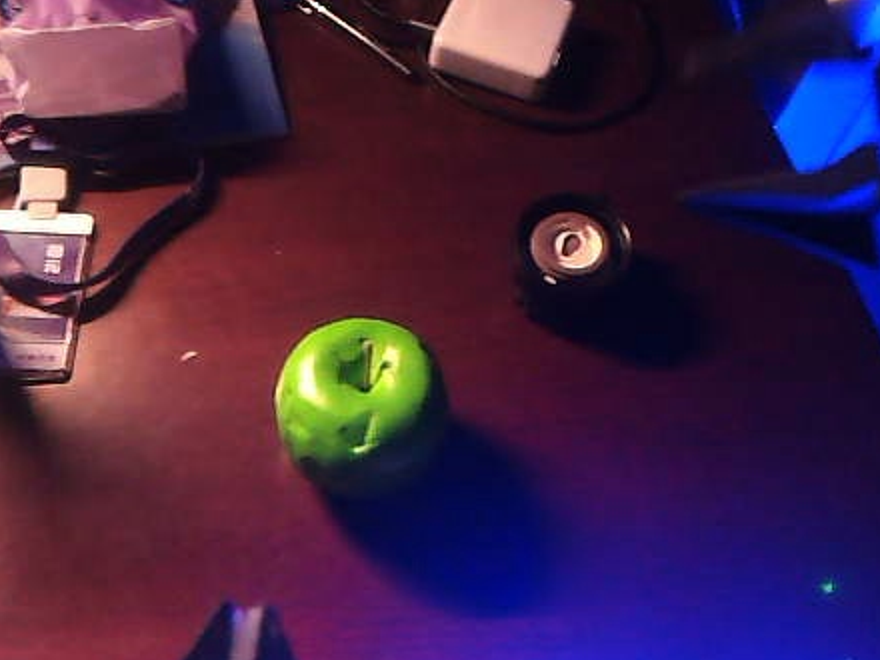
sideways alignment to the apple: right by 0.019 metres
the apple along-axis distance ahead of gripper: 0.250 metres
